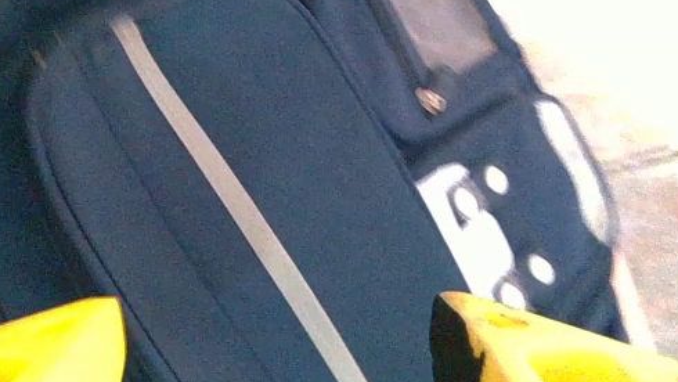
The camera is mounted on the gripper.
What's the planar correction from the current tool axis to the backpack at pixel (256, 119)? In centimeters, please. 0.9 centimetres left, 3.2 centimetres down.
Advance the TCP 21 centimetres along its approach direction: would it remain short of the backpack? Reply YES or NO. NO.
